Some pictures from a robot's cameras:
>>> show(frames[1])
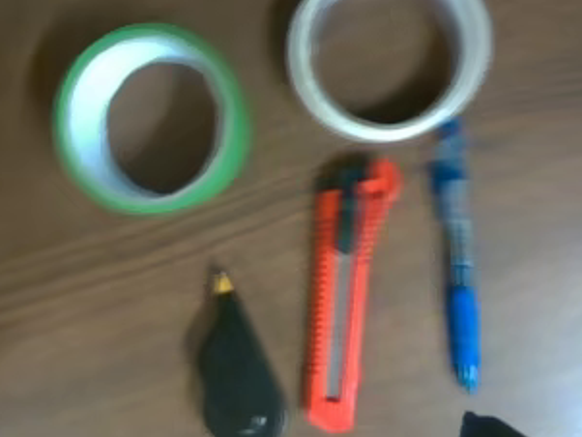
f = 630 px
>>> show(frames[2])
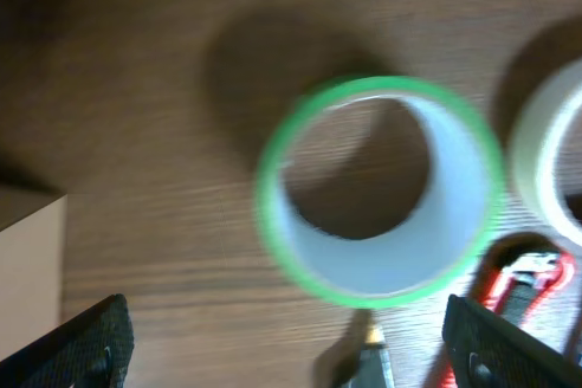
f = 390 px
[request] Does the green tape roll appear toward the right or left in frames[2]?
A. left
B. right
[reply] B
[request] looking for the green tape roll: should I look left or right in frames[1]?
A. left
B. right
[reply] A
